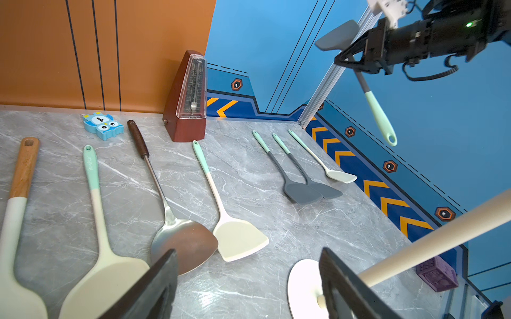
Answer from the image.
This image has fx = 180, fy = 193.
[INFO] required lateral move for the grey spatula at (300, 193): right
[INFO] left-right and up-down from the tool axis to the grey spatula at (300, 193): 140 mm right, 218 mm down
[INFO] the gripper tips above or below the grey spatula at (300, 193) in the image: below
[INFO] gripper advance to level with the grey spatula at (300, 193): 333 mm
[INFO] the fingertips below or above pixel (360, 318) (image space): above
